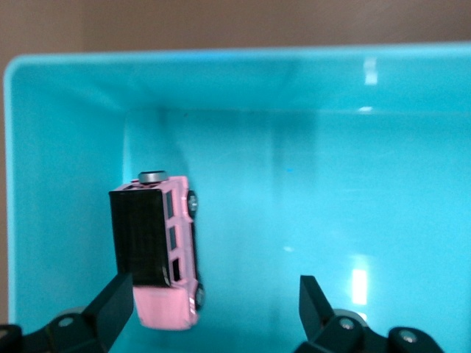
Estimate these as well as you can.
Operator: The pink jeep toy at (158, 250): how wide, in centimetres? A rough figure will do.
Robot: The pink jeep toy at (158, 250): about 6 centimetres.
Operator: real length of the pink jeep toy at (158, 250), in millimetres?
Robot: It measures roughly 126 millimetres.
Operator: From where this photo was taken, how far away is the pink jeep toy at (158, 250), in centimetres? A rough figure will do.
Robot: 20 centimetres or so.
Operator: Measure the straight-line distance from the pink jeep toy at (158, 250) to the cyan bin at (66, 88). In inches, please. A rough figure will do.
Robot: It's about 5 inches.
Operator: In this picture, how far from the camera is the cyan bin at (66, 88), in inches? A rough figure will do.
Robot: I'd estimate 7 inches.
